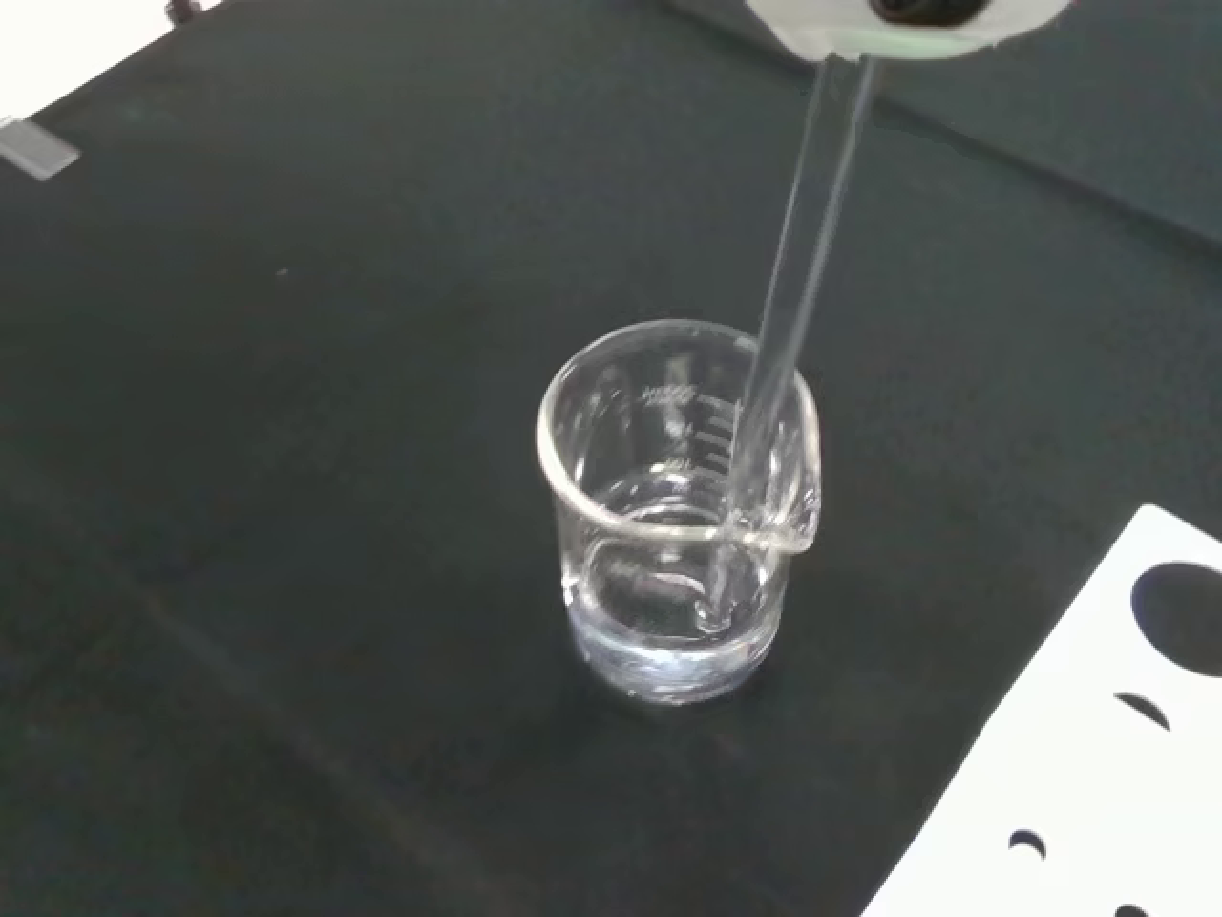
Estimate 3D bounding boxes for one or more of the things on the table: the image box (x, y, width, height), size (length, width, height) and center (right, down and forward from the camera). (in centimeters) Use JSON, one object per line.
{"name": "clear glass beaker", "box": [537, 321, 284, 382], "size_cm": [6.5, 6.2, 9.7], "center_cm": [1.7, 2.1, 31.8]}

